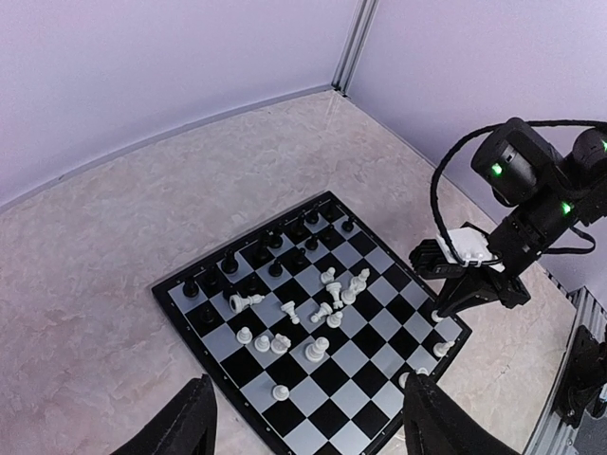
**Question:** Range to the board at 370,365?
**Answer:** Roughly 33.6 cm

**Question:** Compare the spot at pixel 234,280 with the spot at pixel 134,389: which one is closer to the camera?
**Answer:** The spot at pixel 134,389

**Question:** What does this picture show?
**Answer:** A black robot arm reaches over a chess board with black and white pieces, seen from above by a camera with two dark gripper fingers at the bottom edge.

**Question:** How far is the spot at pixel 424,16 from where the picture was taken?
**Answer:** Roughly 55.0 cm

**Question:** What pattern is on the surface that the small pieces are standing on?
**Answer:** Black and white checks

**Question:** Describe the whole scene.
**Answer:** A chess board sits on a pale, mottled surface with black pieces along its far side and white pieces scattered over it, some of them apparently tipped over. A black robot arm with small green lights reaches in from the right, and two dark gripper fingers show at the bottom edge. Plain pale walls stand behind the surface.

